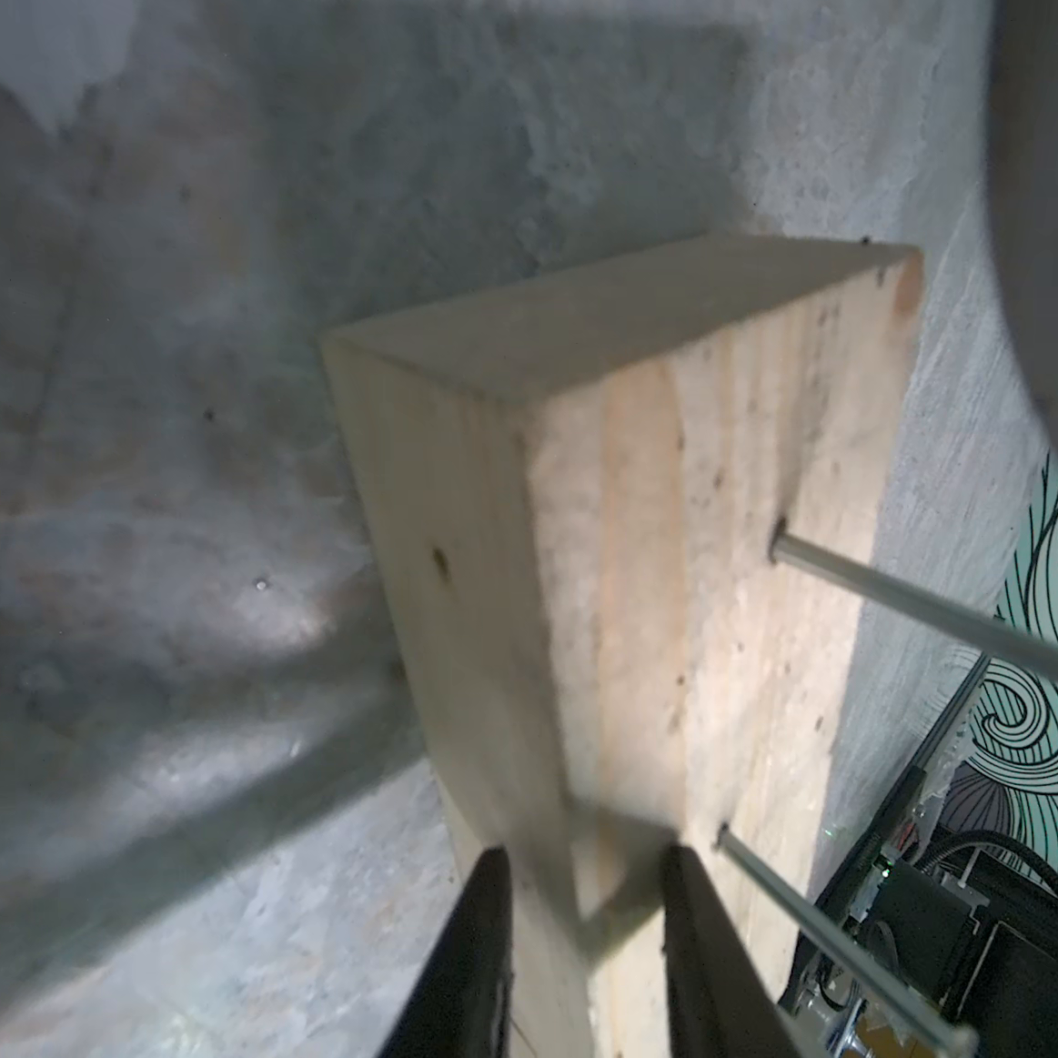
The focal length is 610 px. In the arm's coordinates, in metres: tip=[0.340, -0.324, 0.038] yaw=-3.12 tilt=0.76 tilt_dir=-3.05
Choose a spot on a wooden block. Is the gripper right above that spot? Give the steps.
Wooden block: at (703, 430)
Where the gripper would land: (586, 870)
Error right in the picture ≈ 0.005 m
Error up in the picture ≈ 0.067 m
Picture right, in the arm's axes = (cos(yaw), sin(yaw)) = (cos(-3.12), sin(-3.12)) = (-1.000, -0.022)
Picture up, in the arm's axes = (-sin(yaw), cos(yaw)) = (0.022, -1.000)
Move = error right · picture right + error up · picture up = 0.005 · (-1.000, -0.022) + 0.067 · (0.022, -1.000) = (-0.004, -0.067) m
Goal = tip + move = (0.340, -0.324) + (-0.004, -0.067) = (0.336, -0.391) m
Length of the move = √((-0.004)² + (-0.067)²) = 0.067 m
Lined up (within 0.02 m)? 0.067 ≥ 0.02, so no
